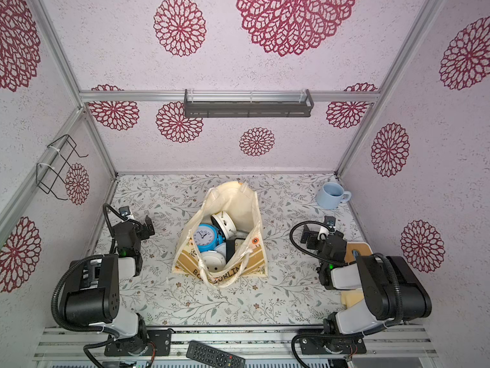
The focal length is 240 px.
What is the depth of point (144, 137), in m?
1.108
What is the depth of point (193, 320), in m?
0.800
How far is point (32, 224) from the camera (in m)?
0.734
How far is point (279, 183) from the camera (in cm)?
119.4
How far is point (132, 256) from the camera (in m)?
0.742
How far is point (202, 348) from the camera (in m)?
0.725
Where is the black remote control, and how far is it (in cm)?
(196, 350), 72.3 cm
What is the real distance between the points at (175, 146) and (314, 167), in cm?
73.0
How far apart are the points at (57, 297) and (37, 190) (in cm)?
42.2
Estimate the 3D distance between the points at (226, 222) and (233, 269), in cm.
16.6
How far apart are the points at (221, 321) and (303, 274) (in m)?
0.347
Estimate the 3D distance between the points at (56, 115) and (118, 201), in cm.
43.1
